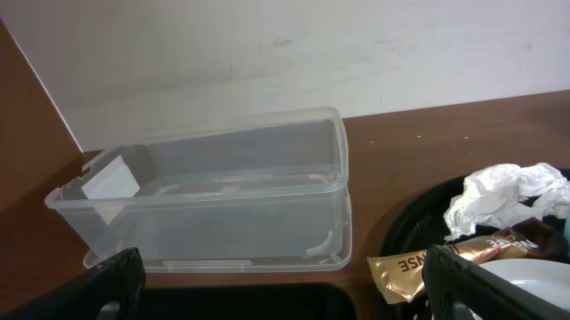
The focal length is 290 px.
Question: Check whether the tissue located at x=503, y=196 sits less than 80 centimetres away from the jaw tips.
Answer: yes

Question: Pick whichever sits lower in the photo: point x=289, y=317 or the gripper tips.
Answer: point x=289, y=317

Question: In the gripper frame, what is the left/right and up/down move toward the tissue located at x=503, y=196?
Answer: 23.7 centimetres right / 9.8 centimetres down

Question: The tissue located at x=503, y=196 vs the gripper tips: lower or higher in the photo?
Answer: higher

